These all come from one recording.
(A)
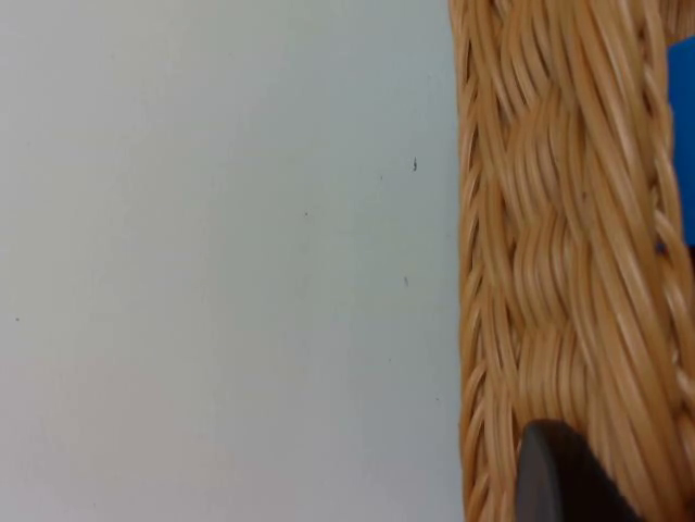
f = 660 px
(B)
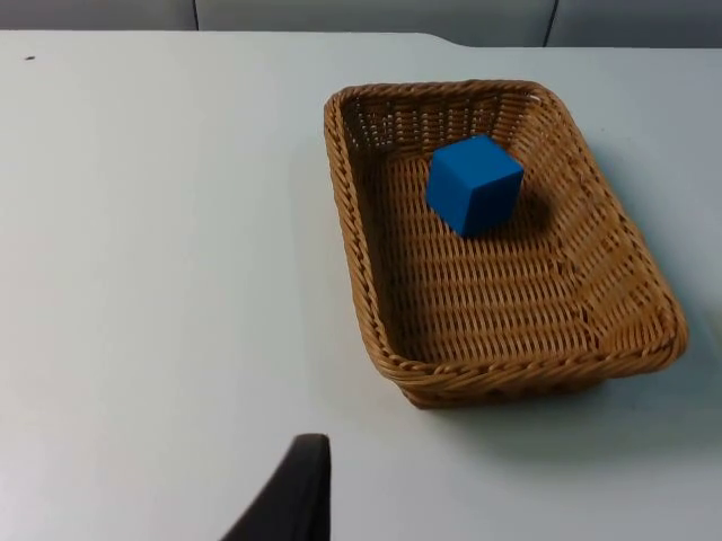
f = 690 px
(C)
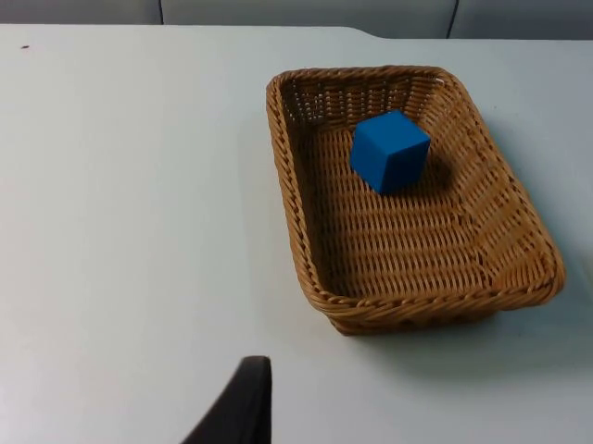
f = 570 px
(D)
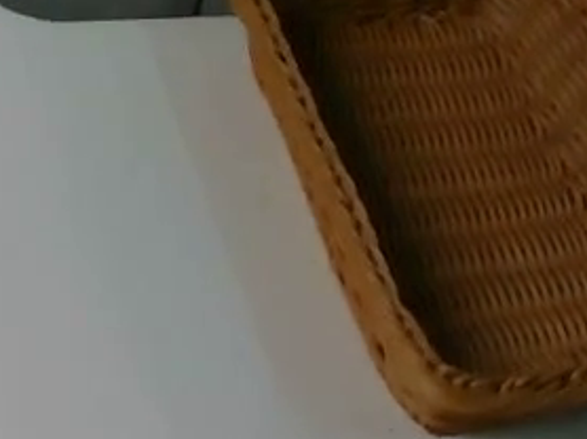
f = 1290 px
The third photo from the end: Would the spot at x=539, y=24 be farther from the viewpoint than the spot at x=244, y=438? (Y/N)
Y.
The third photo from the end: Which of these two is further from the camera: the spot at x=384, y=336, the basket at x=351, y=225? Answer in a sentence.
I think the basket at x=351, y=225.
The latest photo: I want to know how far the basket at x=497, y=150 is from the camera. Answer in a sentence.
I'd estimate 680 millimeters.
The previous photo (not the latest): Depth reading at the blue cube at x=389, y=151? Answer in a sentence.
It's about 508 millimeters away.
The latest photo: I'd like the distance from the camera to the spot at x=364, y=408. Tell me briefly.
Somewhere near 561 millimeters.
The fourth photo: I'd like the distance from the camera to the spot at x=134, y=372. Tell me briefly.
544 millimeters or so.
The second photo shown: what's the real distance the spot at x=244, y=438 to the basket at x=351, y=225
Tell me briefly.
Close to 157 millimeters.
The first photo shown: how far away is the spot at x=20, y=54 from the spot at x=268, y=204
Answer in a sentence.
It comes to 107 millimeters.
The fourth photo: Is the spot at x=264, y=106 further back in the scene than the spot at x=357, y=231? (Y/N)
Y.
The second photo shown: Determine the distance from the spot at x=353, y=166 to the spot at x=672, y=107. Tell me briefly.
Close to 350 millimeters.
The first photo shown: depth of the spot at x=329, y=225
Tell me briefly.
Around 302 millimeters.
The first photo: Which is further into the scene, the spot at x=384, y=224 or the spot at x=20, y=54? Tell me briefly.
The spot at x=384, y=224, I'd say.
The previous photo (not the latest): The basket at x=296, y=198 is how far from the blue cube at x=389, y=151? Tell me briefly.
Around 104 millimeters.
